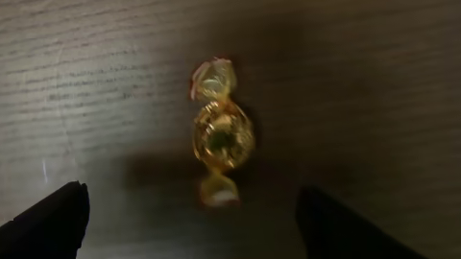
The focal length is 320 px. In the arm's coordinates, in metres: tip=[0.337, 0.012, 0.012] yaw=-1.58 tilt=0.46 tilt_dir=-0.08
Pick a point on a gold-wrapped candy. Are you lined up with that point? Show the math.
Gold-wrapped candy: pixel (224, 138)
Where the gripper would land: (194, 163)
Error right in the picture ~ 0.010 m
Error up in the picture ~ 0.012 m
Picture right, in the arm's axes = (cos(yaw), sin(yaw)) = (cos(-1.58), sin(-1.58)) = (-0.009, -1.000)
Picture up, in the arm's axes = (-sin(yaw), cos(yaw)) = (1.000, -0.009)
Move = error right * picture right + error up * picture up = 0.010 * (-0.009, -1.000) + 0.012 * (1.000, -0.009) = (0.012, -0.010) m
New position = tip + move = (0.337, 0.012) + (0.012, -0.010) = (0.349, 0.002) m
Distance to move = sqrt(0.012**2 + (-0.010)**2) = 0.016 m
Lined up (within 0.02 m)? 0.016 < 0.02, so yes
